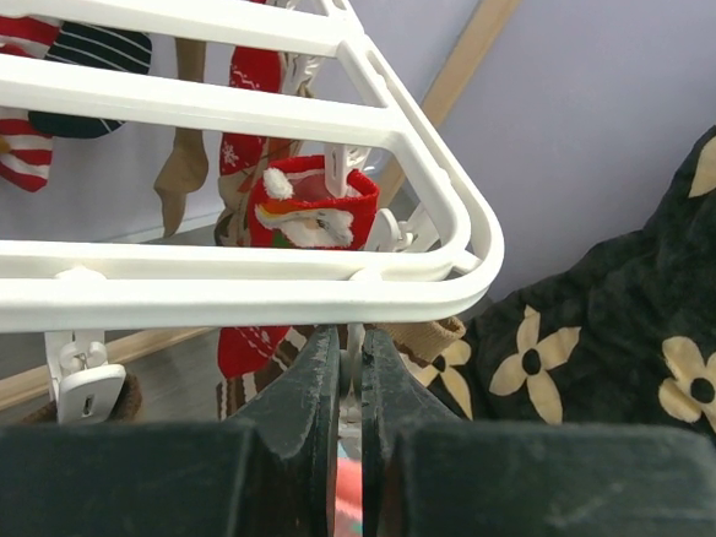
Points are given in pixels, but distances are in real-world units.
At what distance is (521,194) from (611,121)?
16.7cm

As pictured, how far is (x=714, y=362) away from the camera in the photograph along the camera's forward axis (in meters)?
0.489

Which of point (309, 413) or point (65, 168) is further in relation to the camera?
point (65, 168)

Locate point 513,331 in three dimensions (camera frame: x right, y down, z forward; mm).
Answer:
(210, 86, 716)

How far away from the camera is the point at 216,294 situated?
0.447 feet

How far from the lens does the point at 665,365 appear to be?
524 millimetres

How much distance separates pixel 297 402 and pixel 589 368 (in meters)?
0.578

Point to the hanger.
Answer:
(205, 298)

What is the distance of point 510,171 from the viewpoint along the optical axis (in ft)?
2.697

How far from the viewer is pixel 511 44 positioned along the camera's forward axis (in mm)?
767

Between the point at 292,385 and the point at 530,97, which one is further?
the point at 530,97

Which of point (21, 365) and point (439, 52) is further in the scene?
point (439, 52)

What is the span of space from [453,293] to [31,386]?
522 millimetres

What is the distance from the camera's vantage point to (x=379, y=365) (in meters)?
0.110

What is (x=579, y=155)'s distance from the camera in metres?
0.736

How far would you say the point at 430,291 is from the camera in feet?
0.539

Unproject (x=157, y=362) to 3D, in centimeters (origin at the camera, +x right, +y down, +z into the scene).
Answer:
(-23.2, 10.9, 60.9)

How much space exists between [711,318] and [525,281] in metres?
0.361
